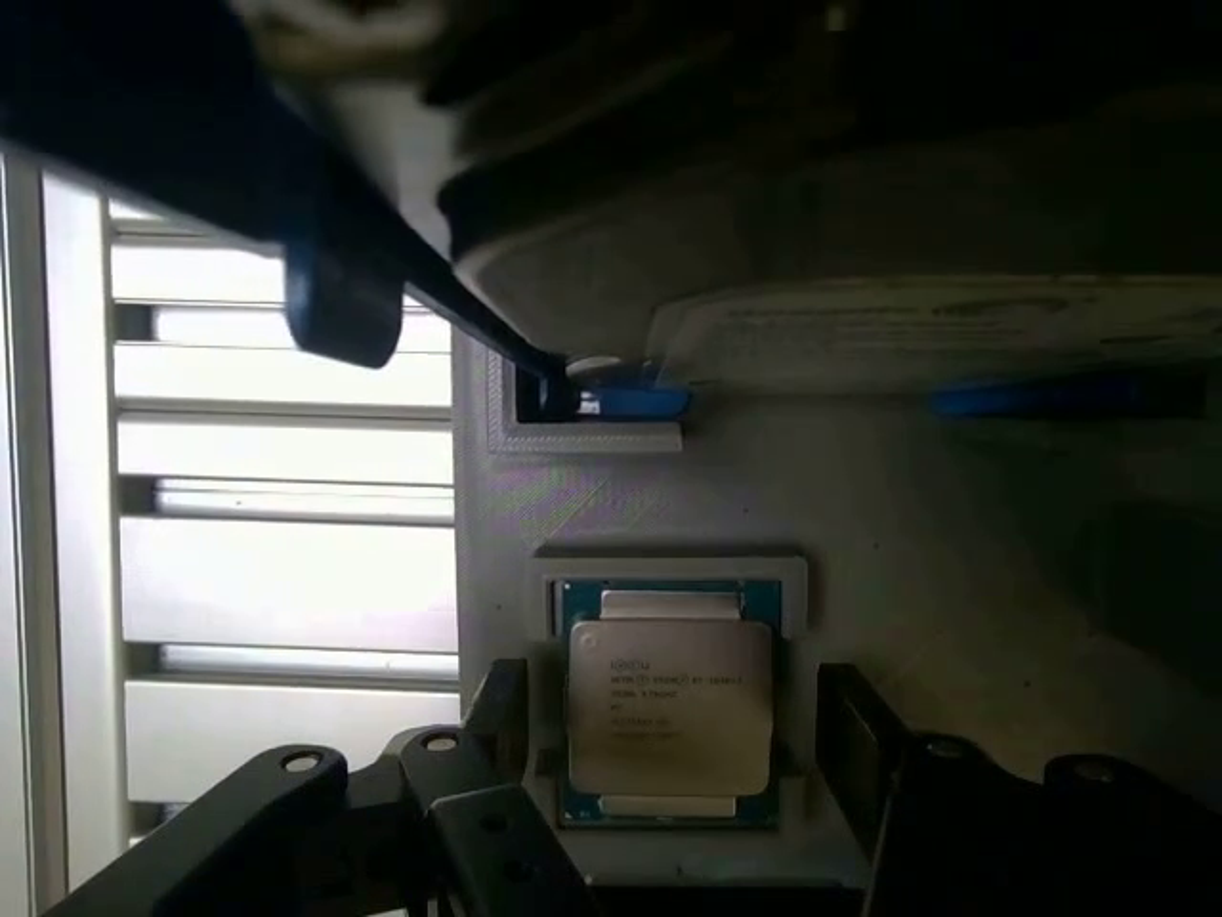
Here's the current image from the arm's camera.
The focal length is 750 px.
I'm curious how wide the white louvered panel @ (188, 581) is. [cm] Around 2.9 cm.
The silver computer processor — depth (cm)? Around 15.4 cm.
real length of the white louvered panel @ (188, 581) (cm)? Around 8.0 cm.
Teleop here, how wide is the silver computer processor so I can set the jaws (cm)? Around 4.2 cm.
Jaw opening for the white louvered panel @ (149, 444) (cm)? Around 1.4 cm.
